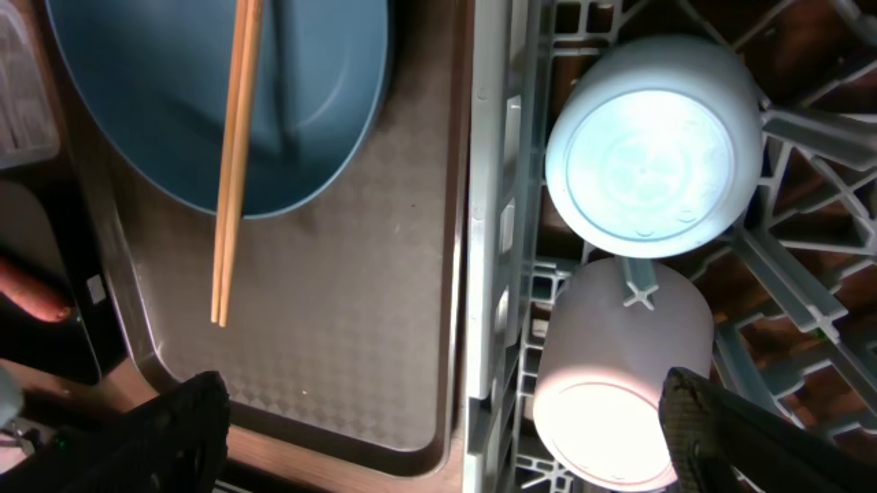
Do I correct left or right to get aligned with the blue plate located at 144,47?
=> Left
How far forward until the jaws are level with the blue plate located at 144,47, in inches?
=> 8.8 in
